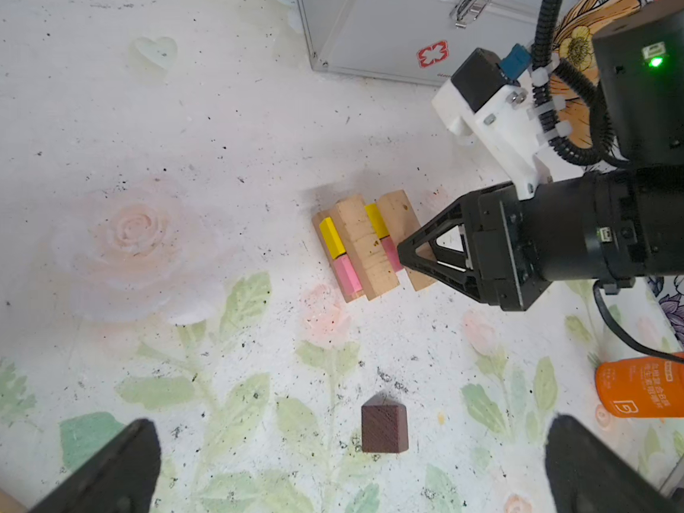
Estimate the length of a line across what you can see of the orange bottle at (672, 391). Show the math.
Real span ≈ 4.8 cm
Endpoints: (672, 362), (672, 417)
Span in the image = 417 − 362 = 55 px
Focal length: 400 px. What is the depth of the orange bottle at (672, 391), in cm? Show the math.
Depth = focal length × real span / span in the image = 400 × 4.8 / 55 = 34.9 cm
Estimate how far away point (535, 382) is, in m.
0.393
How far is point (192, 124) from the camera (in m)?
0.338
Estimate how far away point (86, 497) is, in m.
0.069
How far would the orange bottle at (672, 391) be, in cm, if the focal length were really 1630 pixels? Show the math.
Depth = focal length × real span / span in the image = 1630 × 4.8 / 55 = 142.3 cm
